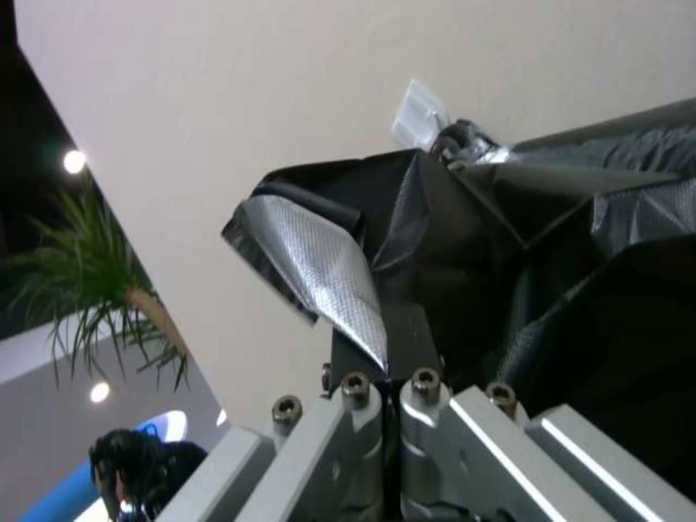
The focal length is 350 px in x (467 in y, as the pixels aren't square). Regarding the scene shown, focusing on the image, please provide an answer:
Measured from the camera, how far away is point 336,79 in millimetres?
383

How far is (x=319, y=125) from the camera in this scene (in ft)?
1.350

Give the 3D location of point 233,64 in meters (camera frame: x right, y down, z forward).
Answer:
(-0.161, -0.212, 0.491)

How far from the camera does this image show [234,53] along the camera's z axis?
0.484 metres

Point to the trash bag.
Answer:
(326,275)

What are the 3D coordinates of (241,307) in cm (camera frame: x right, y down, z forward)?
(-18.0, 5.5, 59.9)

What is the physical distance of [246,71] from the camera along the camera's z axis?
0.477 metres

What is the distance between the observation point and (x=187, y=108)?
589 mm

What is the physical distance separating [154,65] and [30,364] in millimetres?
3339

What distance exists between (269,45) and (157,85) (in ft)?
1.053

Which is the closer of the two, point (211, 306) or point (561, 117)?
point (561, 117)

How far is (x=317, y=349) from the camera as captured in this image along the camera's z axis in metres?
0.494

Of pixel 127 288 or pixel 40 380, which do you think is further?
pixel 40 380

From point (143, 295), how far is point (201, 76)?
3.041ft

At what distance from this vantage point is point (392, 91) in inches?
13.53

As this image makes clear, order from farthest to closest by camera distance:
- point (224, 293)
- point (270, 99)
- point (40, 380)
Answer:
point (40, 380) → point (224, 293) → point (270, 99)

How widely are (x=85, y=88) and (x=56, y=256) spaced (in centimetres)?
55.6

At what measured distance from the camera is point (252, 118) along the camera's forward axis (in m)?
0.486
